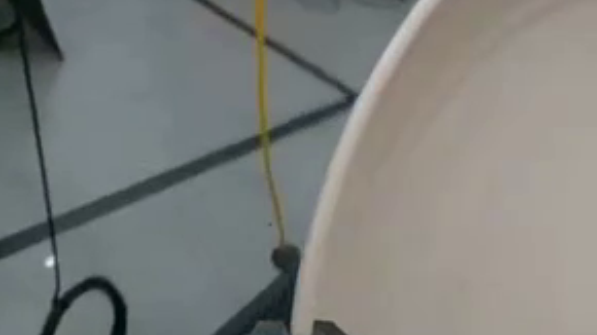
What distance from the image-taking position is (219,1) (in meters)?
2.992

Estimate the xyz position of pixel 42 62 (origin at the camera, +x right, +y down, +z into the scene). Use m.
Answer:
(-0.904, -0.368, 2.329)

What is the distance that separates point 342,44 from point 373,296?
279.9 centimetres

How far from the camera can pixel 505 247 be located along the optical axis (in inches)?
5.45

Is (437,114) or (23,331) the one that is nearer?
(437,114)

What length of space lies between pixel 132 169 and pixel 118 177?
57 millimetres

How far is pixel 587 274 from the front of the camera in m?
0.145

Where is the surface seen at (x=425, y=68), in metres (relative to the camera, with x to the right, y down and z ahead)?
(0.022, -0.017, 0.124)

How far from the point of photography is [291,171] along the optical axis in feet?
6.912

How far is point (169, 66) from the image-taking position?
2472 mm

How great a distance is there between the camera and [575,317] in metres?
0.144

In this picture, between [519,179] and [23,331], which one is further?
[23,331]

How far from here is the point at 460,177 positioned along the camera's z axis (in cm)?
13.3

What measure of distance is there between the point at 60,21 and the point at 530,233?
8.801 ft

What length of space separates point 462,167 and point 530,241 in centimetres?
2.3

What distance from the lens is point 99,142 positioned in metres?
2.036

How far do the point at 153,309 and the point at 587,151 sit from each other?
1538 millimetres

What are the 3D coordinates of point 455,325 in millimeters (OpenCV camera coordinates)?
(31, 32, 133)

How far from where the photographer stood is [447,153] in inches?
5.16
